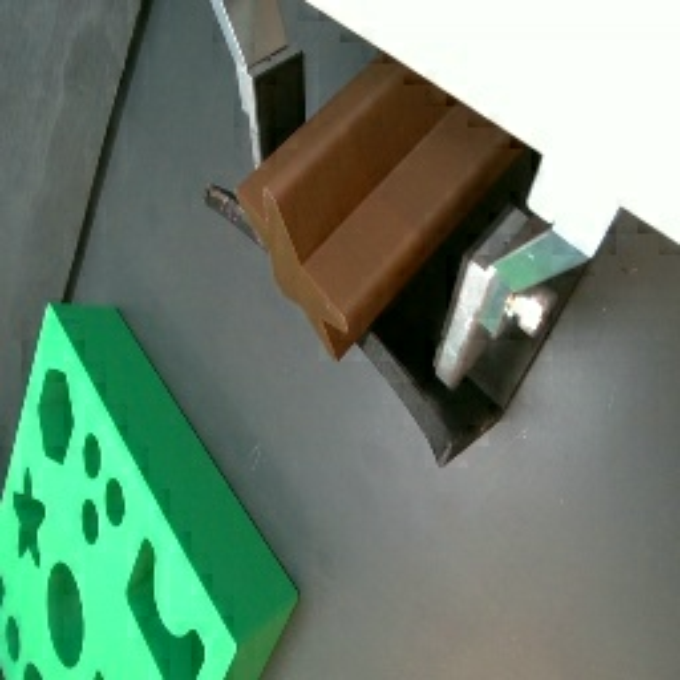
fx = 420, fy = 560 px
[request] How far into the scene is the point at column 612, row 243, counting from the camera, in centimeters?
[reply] Relative to the camera, the point at column 612, row 243 sits at a depth of 15.5 centimeters.
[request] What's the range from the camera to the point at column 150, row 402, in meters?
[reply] In this image, the depth of the point at column 150, row 402 is roughly 0.280 meters.
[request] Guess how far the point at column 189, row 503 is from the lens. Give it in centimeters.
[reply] The depth of the point at column 189, row 503 is 23.8 centimeters.
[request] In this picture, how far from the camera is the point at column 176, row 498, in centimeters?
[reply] The range from the camera to the point at column 176, row 498 is 23.5 centimeters.
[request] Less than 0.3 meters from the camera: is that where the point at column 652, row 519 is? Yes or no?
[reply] yes
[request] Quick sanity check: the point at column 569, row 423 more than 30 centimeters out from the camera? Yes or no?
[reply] no
